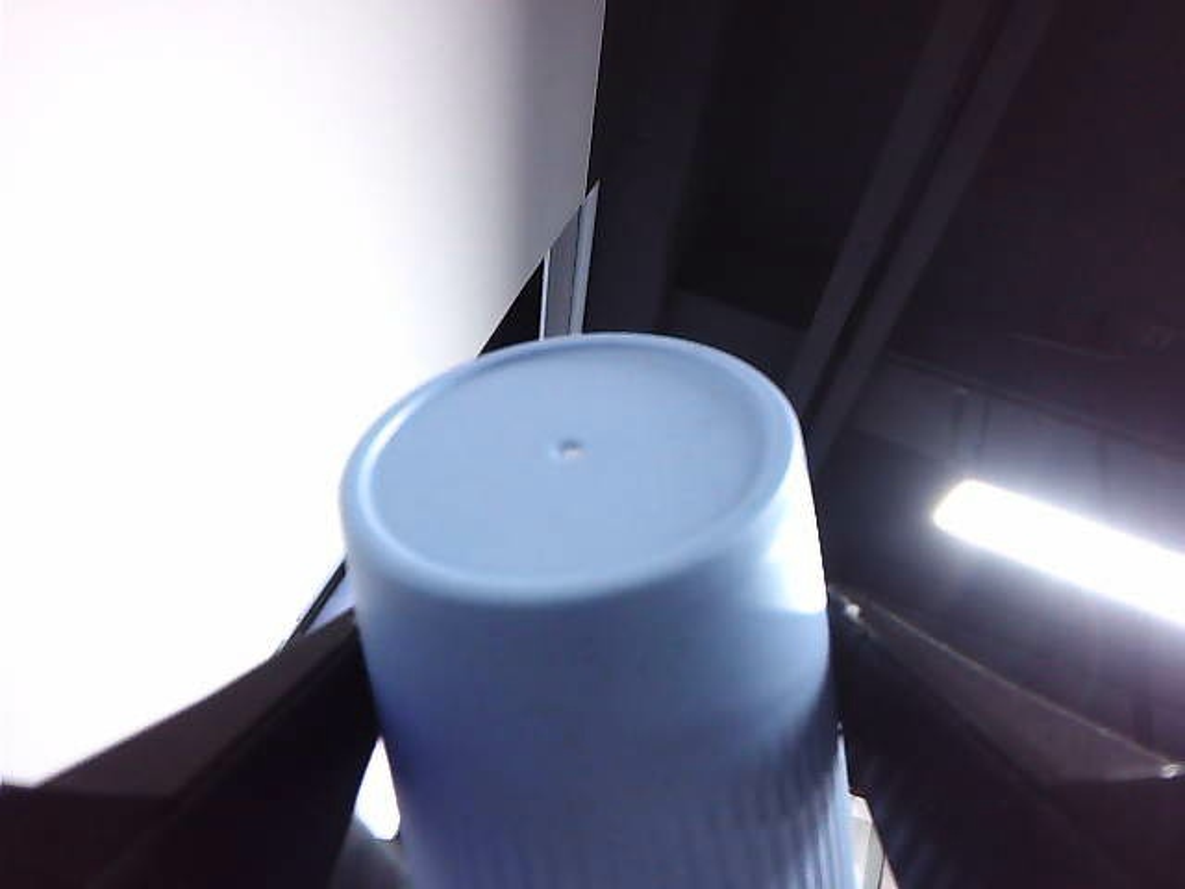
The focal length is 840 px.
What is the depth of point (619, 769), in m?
0.089
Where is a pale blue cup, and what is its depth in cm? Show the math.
Position in the image: (574, 482)
Opposite edges: (363, 649), (825, 600)
Size in the image = √((825 − 363)² + (649 − 600)²) = 465 px
Actual size ≈ 5.6 cm
Distance from the camera = focal length × actual size ÷ size in the image = 840 × 5.6 ÷ 465 = 10.1 cm
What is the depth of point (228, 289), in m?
0.915
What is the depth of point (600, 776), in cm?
8.9
